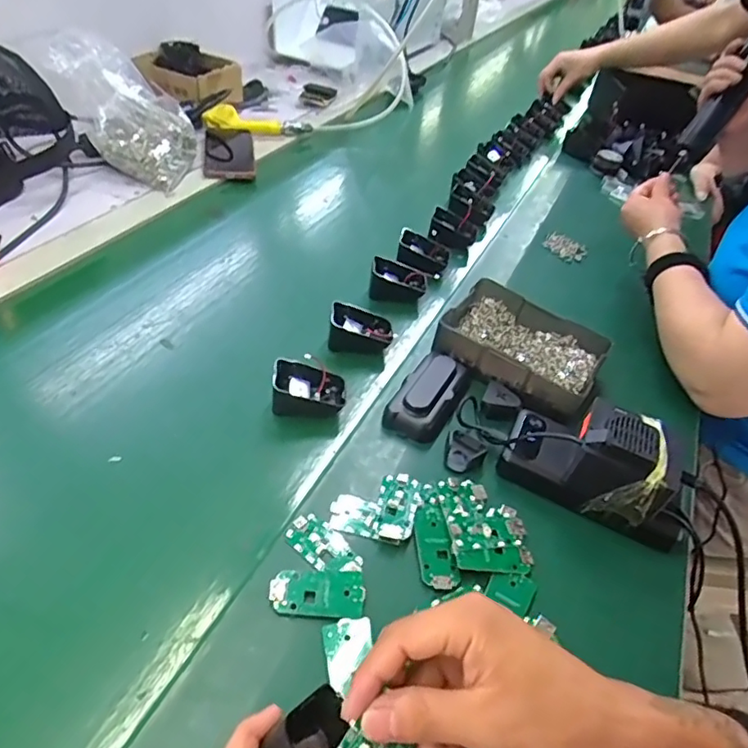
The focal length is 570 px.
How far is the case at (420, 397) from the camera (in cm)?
55.0
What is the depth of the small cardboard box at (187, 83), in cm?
102.4
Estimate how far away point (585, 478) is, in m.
0.447
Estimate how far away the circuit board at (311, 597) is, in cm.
39.5
